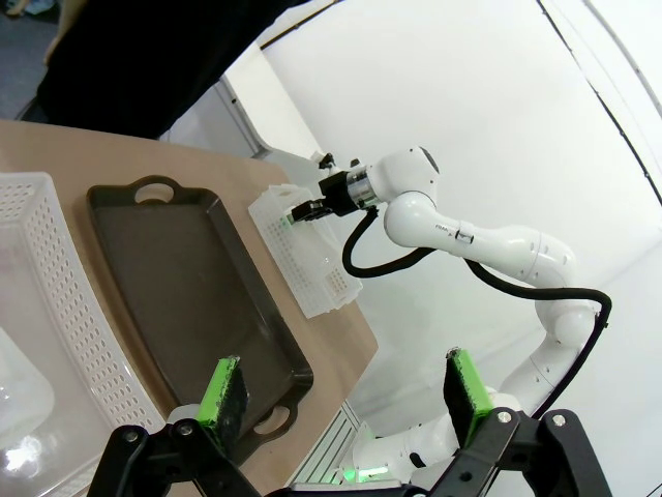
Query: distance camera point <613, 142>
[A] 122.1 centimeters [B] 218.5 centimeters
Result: A
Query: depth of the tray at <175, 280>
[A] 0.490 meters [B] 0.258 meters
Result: A
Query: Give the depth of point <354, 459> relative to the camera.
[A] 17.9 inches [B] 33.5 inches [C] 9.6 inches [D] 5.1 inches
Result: B
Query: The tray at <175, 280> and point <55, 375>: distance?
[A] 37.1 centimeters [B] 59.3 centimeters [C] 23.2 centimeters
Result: C
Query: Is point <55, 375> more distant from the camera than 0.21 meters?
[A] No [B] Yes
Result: B
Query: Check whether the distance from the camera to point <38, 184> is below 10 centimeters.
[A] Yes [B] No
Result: B
